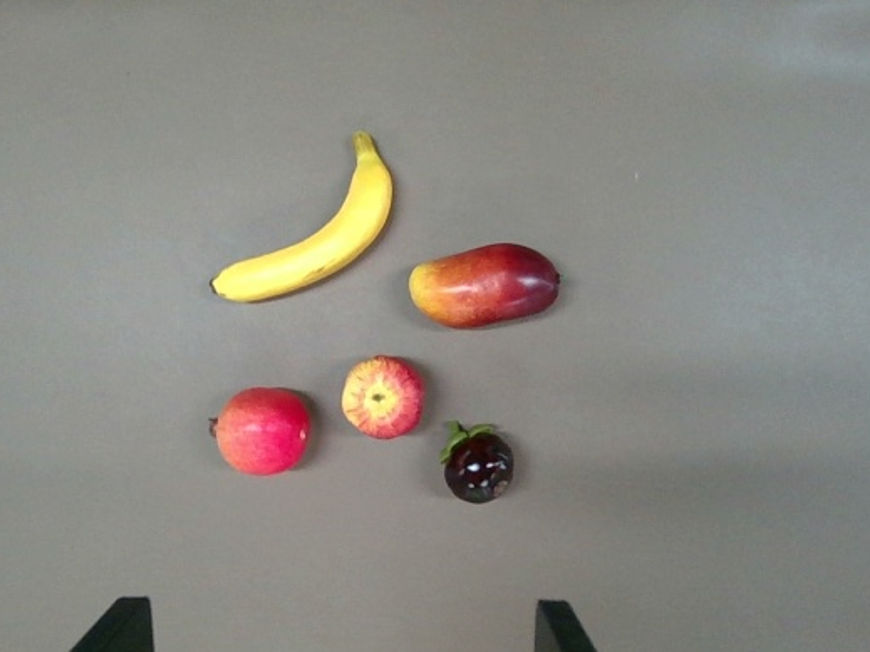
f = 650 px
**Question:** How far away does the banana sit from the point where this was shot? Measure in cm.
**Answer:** 55.9 cm.

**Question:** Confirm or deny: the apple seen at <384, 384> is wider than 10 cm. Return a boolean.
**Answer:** False

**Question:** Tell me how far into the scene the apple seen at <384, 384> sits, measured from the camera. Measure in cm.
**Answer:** 52.8 cm.

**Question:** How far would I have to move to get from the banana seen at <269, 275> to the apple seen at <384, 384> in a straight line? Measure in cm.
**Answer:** 14.0 cm.

